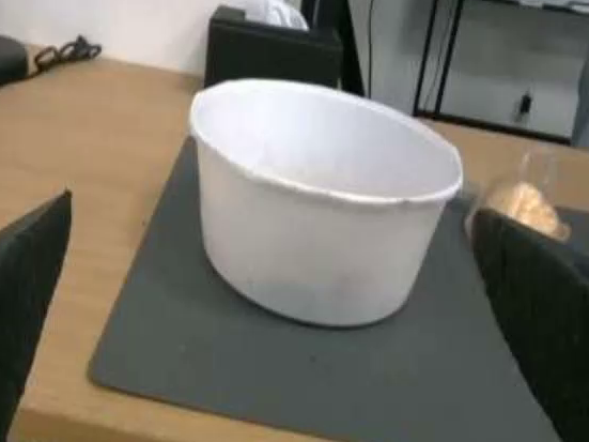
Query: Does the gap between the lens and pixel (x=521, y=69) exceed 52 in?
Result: Yes.
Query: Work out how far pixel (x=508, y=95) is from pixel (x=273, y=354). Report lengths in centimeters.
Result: Roughly 310 cm.
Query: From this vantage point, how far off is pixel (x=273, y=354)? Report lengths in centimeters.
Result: Roughly 37 cm.
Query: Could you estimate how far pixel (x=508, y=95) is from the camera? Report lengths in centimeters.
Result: Roughly 315 cm.
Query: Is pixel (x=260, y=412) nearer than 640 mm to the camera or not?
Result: Yes.
